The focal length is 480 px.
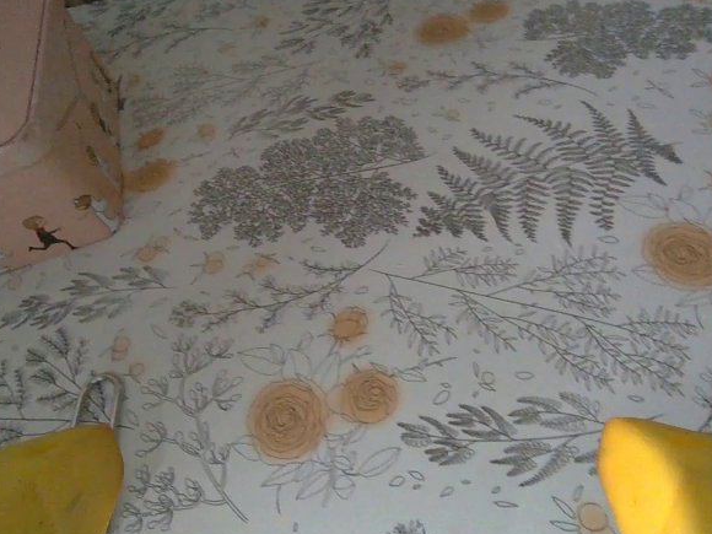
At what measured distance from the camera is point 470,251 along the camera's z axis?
0.263m

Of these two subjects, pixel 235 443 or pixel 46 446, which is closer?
pixel 46 446

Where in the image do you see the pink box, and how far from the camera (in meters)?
(19, 131), 0.240 meters

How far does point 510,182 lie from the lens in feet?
0.929

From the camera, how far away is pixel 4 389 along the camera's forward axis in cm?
26.3

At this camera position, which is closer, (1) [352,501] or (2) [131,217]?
(1) [352,501]

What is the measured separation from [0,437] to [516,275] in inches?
11.18

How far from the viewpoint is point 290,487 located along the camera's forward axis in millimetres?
214

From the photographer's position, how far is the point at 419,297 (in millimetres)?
254

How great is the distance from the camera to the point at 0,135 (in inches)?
9.51

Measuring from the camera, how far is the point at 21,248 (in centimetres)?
29.4

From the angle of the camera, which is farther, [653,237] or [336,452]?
[653,237]

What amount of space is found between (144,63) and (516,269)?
357 millimetres

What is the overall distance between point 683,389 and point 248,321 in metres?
0.211

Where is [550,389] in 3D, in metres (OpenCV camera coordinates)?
(0.089, 0.056, 0.219)

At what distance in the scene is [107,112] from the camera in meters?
0.350

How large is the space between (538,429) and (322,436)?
0.097m

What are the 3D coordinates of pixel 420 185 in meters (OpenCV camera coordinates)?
(0.039, -0.049, 0.292)
